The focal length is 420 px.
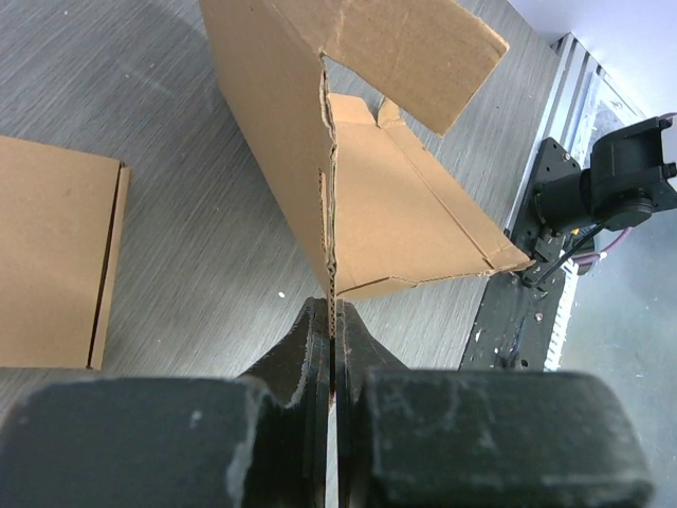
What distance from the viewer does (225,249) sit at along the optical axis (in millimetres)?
321

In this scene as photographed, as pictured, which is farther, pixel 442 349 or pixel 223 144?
pixel 442 349

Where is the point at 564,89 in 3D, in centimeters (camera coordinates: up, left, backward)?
(23.6, -31.9, -58.3)

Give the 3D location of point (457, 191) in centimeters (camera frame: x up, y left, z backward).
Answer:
(5.8, -10.5, -37.0)

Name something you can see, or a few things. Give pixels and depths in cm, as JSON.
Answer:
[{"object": "paper box", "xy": [391, 212], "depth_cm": 31.6}]

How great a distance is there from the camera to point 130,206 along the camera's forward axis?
295mm

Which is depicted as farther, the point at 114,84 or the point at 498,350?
the point at 498,350

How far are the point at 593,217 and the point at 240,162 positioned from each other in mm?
356

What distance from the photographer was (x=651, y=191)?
0.369 metres

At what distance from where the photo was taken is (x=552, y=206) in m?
0.465

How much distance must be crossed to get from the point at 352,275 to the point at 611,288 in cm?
46.7

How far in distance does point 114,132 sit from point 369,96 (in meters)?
0.236

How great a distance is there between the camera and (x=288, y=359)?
0.088m

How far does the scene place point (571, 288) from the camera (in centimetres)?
50.6

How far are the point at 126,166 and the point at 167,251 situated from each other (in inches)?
2.55

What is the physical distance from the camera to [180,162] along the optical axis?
0.317m

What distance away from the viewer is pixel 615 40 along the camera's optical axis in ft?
1.972

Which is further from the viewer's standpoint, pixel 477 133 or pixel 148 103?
pixel 477 133
